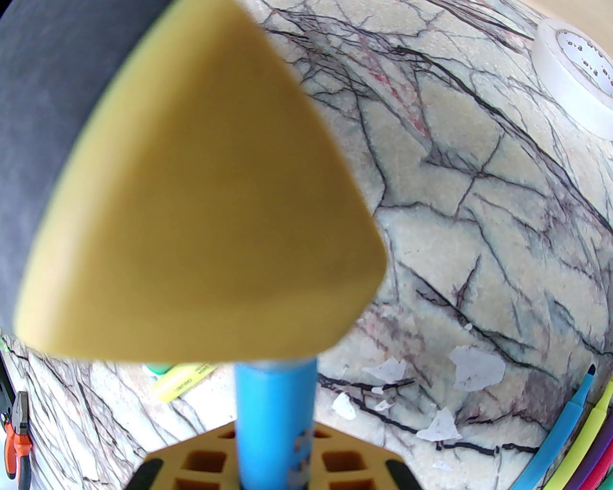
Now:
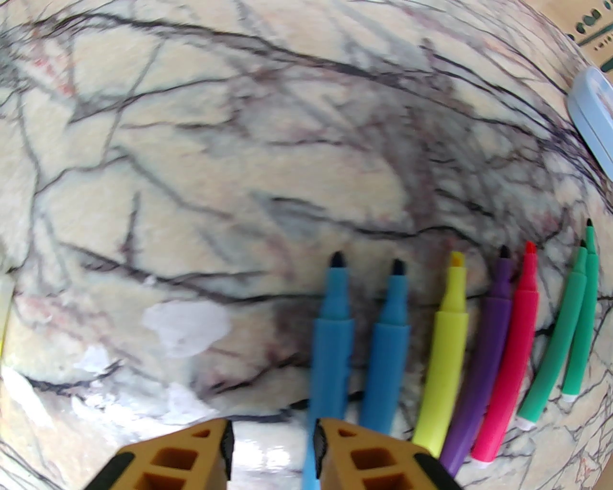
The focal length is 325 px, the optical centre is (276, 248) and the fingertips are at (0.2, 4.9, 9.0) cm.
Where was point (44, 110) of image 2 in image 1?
[394, 132]
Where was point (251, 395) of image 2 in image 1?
[487, 431]
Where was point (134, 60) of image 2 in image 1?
[483, 138]
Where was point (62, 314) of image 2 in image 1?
[376, 322]
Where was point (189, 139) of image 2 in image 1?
[520, 233]
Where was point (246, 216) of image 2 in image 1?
[539, 306]
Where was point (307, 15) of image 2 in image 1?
[588, 163]
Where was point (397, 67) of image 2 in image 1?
out of view
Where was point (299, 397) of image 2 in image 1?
[510, 441]
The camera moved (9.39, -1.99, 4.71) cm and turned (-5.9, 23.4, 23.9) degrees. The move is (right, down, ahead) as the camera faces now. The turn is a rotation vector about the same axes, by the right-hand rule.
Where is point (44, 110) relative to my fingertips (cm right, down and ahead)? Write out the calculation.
Match in image 1: (394, 132)
Lens distortion: too large to triangulate
Depth ~ 13.3 cm
Right of the camera ~ -13.3 cm
Down from the camera ~ -7.9 cm
Offset = (right, down, depth) - fingertips = (-13.3, -7.9, 13.3) - (0.2, 4.9, 9.0) = (-13.5, -12.8, 4.3) cm
Between the fingers? no
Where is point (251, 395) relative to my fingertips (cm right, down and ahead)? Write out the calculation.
Match in image 1: (487, 431)
Lens distortion: too large to triangulate
Depth ~ 12.3 cm
Right of the camera ~ -1.0 cm
Down from the camera ~ 6.1 cm
Offset = (right, down, depth) - fingertips = (-1.0, 6.1, 12.3) - (0.2, 4.9, 9.0) = (-1.2, 1.2, 3.3) cm
Between the fingers? no
